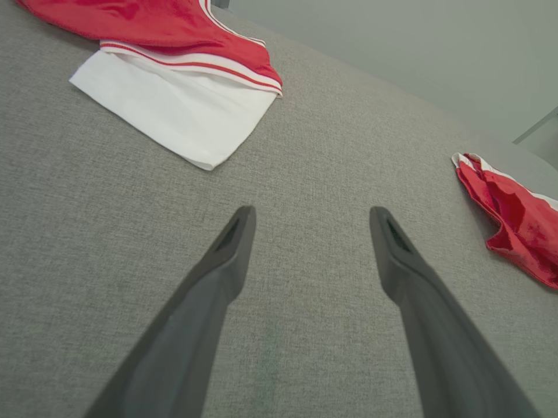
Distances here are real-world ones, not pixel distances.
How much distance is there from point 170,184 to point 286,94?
153mm

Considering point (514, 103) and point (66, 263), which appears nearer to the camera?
point (66, 263)

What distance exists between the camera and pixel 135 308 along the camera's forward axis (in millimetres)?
154

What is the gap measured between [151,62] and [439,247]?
28.3cm

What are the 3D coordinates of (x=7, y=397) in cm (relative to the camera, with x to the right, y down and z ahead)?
(-11.9, 8.3, 12.6)

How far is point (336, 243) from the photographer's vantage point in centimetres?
20.7

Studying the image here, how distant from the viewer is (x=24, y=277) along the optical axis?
0.144 m

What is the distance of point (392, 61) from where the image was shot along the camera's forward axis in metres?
0.667

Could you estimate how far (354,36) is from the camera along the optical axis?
63.5 cm

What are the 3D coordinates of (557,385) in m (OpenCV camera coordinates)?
(0.254, 0.164, 0.230)

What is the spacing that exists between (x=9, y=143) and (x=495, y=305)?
37.5cm

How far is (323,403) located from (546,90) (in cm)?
94.5

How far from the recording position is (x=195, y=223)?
181 millimetres

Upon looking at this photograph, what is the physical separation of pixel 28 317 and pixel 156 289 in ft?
0.185

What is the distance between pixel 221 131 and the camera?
215mm

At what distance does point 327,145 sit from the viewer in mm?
254

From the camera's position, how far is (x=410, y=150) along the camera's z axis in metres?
0.304

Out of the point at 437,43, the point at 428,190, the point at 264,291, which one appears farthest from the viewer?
the point at 437,43

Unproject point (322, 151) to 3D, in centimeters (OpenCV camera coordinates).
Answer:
(3.9, -5.1, 24.7)

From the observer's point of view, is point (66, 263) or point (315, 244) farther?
point (315, 244)

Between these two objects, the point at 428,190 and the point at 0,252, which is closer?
the point at 0,252

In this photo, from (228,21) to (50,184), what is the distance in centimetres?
28.5

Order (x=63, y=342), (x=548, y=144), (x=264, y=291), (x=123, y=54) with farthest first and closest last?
(x=548, y=144) > (x=123, y=54) > (x=264, y=291) > (x=63, y=342)
